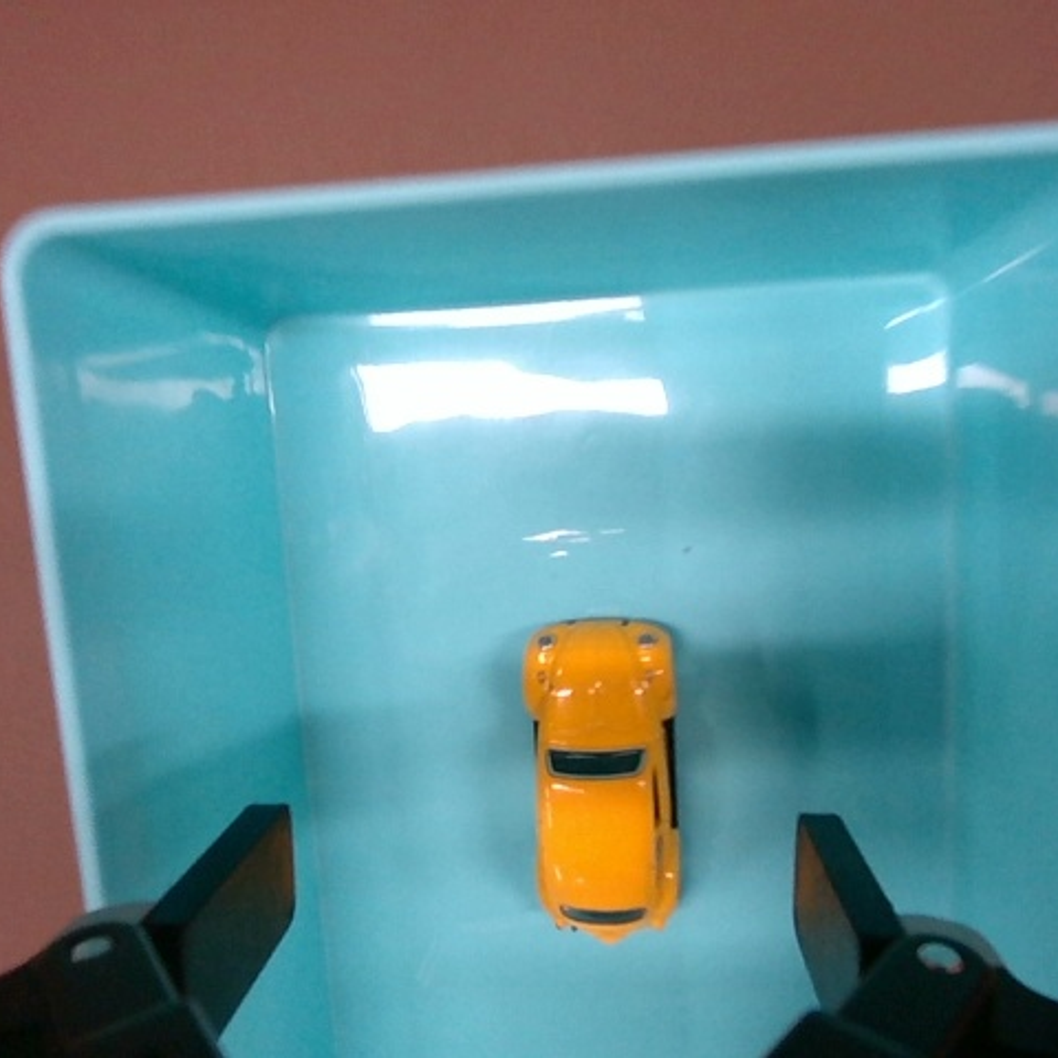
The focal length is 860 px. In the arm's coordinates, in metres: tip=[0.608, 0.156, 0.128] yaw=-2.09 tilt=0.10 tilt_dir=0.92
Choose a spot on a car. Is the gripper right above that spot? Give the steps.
Car: at (600, 677)
Spot straight below the gripper: (595, 724)
Gap right in the picture: about 0.001 m
Gap up in the picture: about 0.014 m
Picture right, in the arm's axes = (cos(yaw), sin(yaw)) = (cos(-2.09), sin(-2.09)) = (-0.496, -0.868)
Picture up, in the arm's axes = (-sin(yaw), cos(yaw)) = (0.868, -0.496)
Move = gap right * picture right + gap up * picture up = 0.001 * (-0.496, -0.868) + 0.014 * (0.868, -0.496) = (0.012, -0.008) m
Goal = tip + move = (0.608, 0.156) + (0.012, -0.008) = (0.620, 0.148) m
Length of the move = sqrt(0.012^2 + (-0.008)^2) = 0.014 m
Lined up (within 0.02 m)? 0.014 < 0.02, so yes
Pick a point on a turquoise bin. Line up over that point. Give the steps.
Turquoise bin: at (816, 406)
Spot straight below the gripper: (595, 724)
Gap right in the picture: about 0.068 m
Gap up in the picture: about 0.094 m
Picture right, in the arm's axes = (cos(yaw), sin(yaw)) = (cos(-2.09), sin(-2.09)) = (-0.496, -0.868)
Picture up, in the arm's axes = (-sin(yaw), cos(yaw)) = (0.868, -0.496)
Move = gap right * picture right + gap up * picture up = 0.068 * (-0.496, -0.868) + 0.094 * (0.868, -0.496) = (0.048, -0.106) m
Goal = tip + move = (0.608, 0.156) + (0.048, -0.106) = (0.656, 0.050) m
Length of the move = sqrt(0.048^2 + (-0.106)^2) = 0.116 m
Lined up before moving (within 0.02 m)? 0.116 >= 0.02, so no
